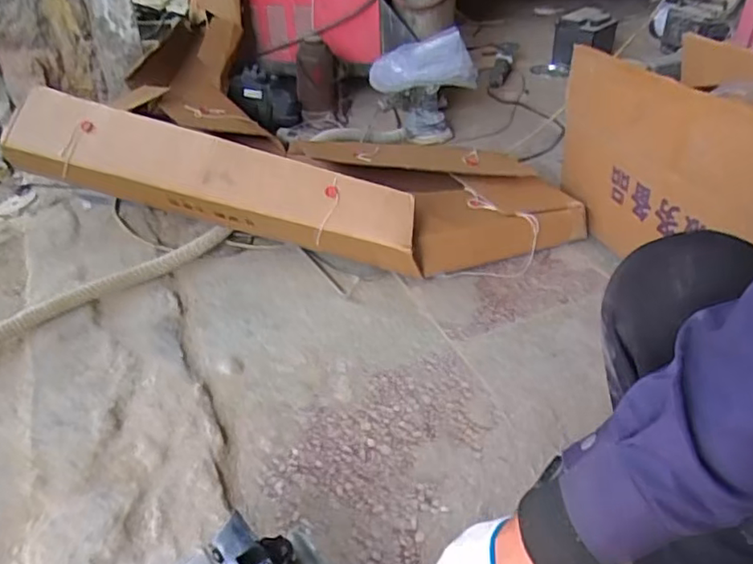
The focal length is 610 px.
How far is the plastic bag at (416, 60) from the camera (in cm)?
167.3
